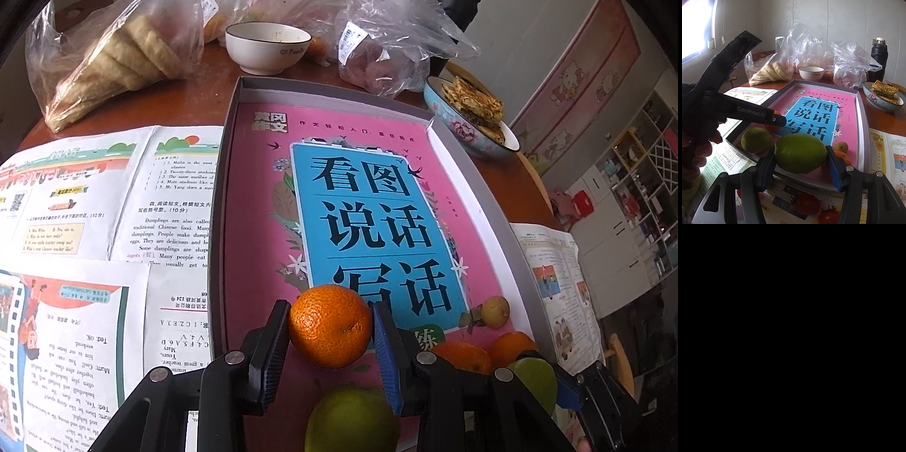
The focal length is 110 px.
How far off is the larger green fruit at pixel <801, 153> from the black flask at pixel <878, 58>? 23.5 in
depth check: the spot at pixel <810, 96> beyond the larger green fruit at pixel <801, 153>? Yes
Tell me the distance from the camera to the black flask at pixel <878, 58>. 14.2 in
